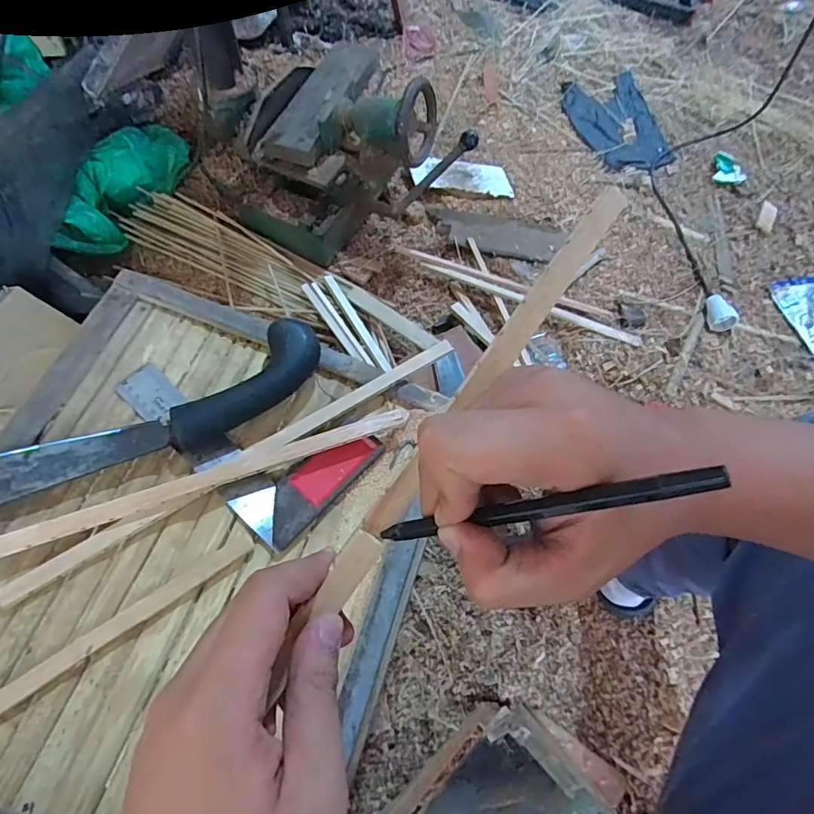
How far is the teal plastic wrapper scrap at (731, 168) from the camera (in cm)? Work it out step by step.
Opposite edges: (723, 151), (723, 186)
Actual size ≈ 7.8 cm
Size in the image = 186 - 151 = 35 px
Focal length ≈ 520 px
Depth = focal length × actual size / size in the image = 520 × 7.8 / 35 = 115.9 cm
